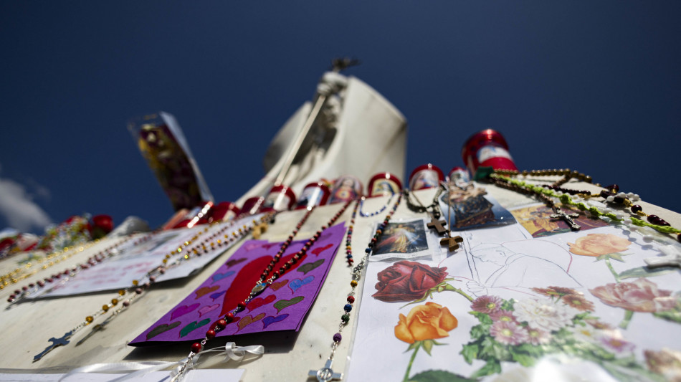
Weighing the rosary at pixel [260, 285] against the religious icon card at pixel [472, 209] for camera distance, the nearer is the rosary.
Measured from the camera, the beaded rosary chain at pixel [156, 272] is 46 cm away.
